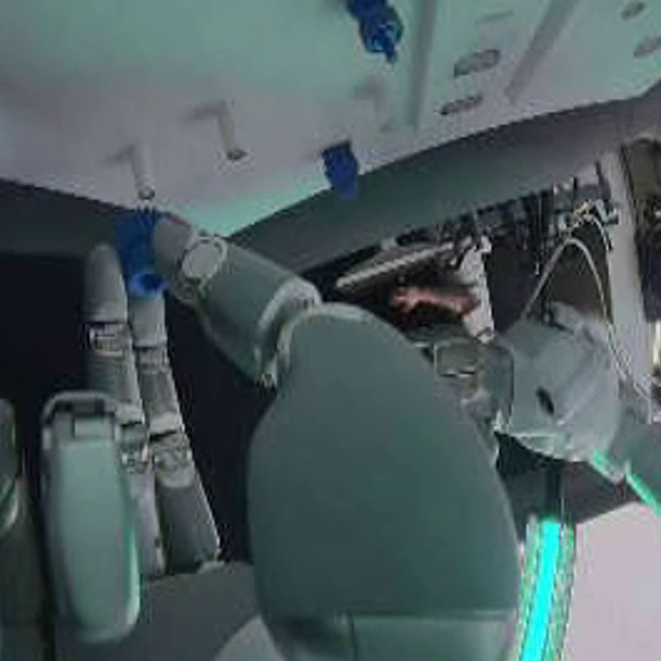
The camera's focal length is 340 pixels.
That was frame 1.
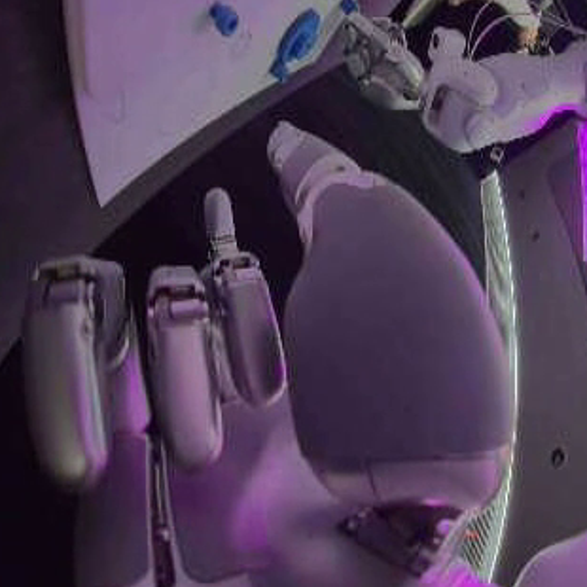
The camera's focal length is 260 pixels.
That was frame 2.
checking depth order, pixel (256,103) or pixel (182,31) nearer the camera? pixel (182,31)
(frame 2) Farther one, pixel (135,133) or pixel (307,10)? pixel (307,10)
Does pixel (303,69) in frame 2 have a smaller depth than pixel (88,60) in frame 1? No
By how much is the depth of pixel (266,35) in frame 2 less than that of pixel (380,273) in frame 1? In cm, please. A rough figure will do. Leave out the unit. 150
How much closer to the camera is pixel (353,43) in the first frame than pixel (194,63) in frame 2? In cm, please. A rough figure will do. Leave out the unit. 2
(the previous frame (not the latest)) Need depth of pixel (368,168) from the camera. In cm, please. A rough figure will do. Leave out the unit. 26
